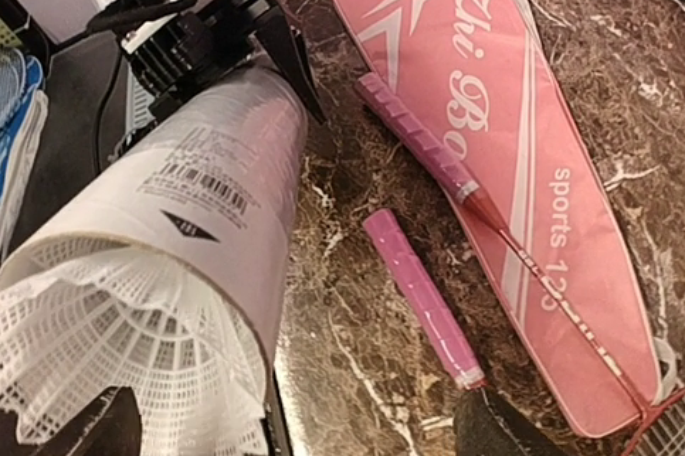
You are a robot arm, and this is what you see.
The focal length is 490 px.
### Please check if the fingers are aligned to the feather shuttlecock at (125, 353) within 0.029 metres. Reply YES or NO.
NO.

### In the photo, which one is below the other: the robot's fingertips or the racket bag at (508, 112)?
The robot's fingertips.

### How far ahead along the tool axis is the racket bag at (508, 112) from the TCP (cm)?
36.9 centimetres.

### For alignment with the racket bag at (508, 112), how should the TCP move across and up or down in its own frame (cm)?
Right by 20.9 centimetres and down by 5.6 centimetres.

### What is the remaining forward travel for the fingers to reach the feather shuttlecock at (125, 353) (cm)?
1.8 centimetres.

